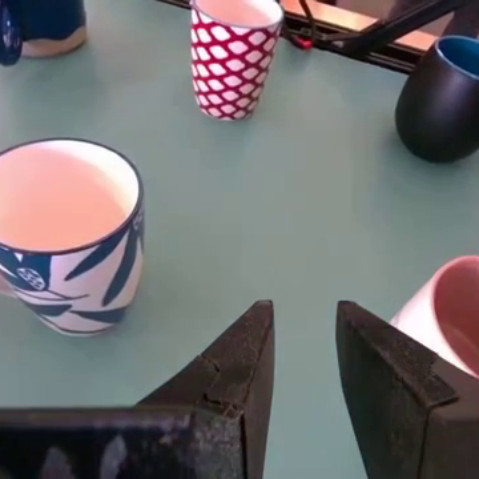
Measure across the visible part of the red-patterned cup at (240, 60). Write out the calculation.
True size ≈ 7.6 cm
Endpoints: (192, 60), (272, 60)
Apparent size = 272 - 192 = 80 px
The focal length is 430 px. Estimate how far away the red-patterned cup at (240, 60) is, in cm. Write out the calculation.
Distance from the camera = focal length * true size / apparent size = 430 * 7.6 / 80 = 40.9 cm
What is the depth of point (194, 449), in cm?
3.6
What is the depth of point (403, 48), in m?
0.620
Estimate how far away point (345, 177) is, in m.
0.428
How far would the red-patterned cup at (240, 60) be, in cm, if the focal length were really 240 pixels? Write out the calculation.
Distance from the camera = focal length * true size / apparent size = 240 * 7.6 / 80 = 22.8 cm
